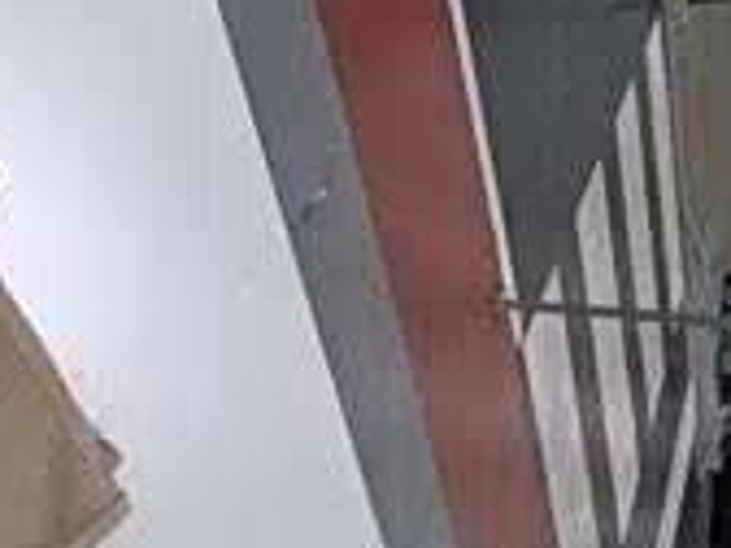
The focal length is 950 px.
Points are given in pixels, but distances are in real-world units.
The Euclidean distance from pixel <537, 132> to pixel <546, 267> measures 0.58 m.
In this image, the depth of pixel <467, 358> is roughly 3.44 m.
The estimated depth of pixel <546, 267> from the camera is 4.10 m.
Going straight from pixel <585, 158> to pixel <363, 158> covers 2.20 m.
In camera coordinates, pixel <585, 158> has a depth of 4.59 m.
